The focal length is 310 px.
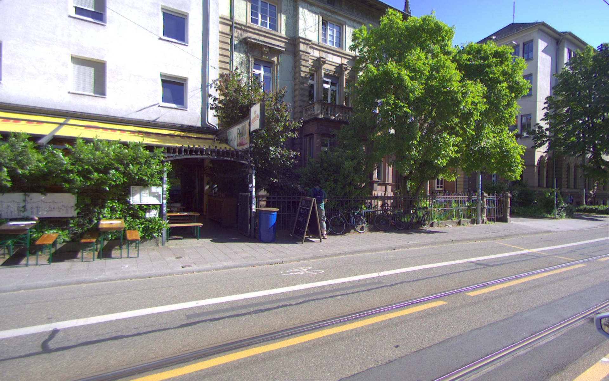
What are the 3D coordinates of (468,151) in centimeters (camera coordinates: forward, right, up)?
(1405, 728, 177)

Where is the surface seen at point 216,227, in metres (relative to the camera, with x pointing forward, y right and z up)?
(11.03, -3.20, -1.19)

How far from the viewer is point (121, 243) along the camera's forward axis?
8127 mm

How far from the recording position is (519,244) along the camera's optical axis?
10.0 meters

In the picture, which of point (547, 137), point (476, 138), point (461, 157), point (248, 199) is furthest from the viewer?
point (547, 137)

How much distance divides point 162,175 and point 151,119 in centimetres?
572

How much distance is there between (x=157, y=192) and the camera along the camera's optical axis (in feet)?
28.2

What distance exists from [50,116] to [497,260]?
13360 mm

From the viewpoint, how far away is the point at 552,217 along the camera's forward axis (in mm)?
20916

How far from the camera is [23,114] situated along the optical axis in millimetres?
9539

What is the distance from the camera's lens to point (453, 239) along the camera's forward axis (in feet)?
38.1

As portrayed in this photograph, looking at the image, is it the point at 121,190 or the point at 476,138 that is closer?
the point at 121,190

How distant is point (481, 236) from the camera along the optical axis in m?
12.5

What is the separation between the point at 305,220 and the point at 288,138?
8.63m

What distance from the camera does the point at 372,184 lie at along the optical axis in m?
18.3

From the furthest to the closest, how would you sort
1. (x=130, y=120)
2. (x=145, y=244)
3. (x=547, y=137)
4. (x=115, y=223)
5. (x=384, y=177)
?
(x=547, y=137)
(x=384, y=177)
(x=130, y=120)
(x=145, y=244)
(x=115, y=223)

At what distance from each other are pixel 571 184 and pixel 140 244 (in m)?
48.9

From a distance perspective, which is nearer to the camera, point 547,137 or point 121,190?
point 121,190

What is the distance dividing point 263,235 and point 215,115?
7.94 metres

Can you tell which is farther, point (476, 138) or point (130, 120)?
point (476, 138)

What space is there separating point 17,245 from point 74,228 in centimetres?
108

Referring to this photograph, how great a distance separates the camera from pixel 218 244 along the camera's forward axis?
8611 mm

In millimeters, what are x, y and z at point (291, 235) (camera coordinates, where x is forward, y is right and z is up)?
(10296, -501, -1334)
